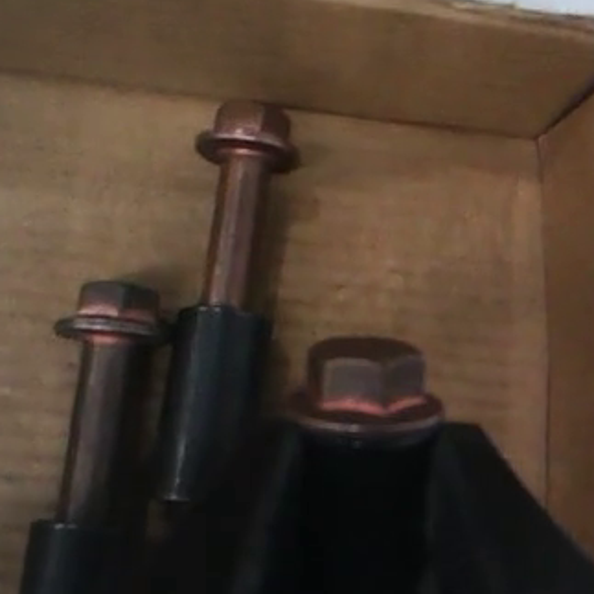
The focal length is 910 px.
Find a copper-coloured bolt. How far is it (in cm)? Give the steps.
Position in the image: (249, 144)
Edge pixels: (247, 102), (247, 297)
Span in the image = 297 - 102 = 195 px
Physical span ≈ 3.8 cm
Depth = focal length · physical span / span in the image = 910 · 3.8 / 195 = 17.7 cm
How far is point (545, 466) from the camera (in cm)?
17.6
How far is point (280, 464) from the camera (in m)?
0.100
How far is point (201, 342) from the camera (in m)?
0.159
